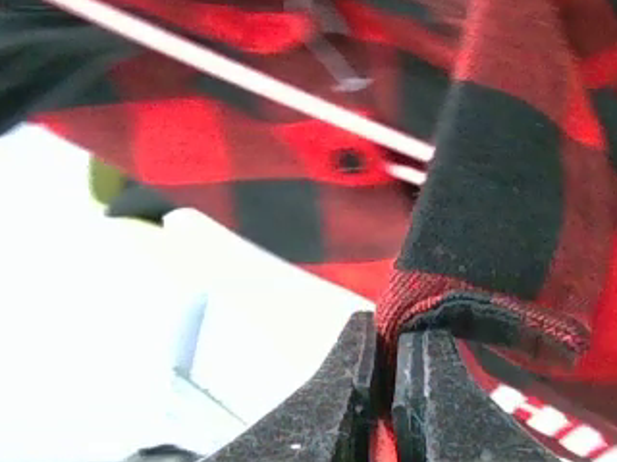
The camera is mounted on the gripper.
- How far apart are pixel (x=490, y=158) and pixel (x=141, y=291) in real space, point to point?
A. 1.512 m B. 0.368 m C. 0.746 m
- C
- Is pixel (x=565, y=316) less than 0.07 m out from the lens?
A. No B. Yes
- A
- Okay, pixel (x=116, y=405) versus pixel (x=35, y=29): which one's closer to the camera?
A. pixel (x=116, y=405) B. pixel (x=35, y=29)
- B
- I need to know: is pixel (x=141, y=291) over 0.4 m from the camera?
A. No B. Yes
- B
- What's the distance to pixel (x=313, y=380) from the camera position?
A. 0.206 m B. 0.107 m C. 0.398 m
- B
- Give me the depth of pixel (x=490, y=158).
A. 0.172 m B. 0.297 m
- A
